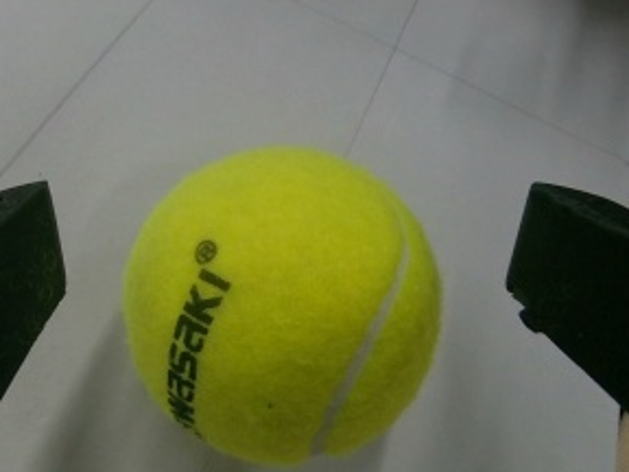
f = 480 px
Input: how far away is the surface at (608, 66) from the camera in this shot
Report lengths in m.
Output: The surface at (608, 66) appears at a camera distance of 0.232 metres.
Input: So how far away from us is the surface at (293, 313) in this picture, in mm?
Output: Measured from the camera, the surface at (293, 313) is 75 millimetres away.
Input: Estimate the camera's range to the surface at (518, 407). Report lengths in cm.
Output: The estimated depth of the surface at (518, 407) from the camera is 14.9 centimetres.
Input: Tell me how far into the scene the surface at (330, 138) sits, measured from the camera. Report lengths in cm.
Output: In this image, the depth of the surface at (330, 138) is roughly 17.2 centimetres.
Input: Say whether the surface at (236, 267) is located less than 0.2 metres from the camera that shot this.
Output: yes
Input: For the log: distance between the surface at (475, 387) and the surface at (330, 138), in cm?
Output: distance from the surface at (475, 387) to the surface at (330, 138) is roughly 9.4 centimetres
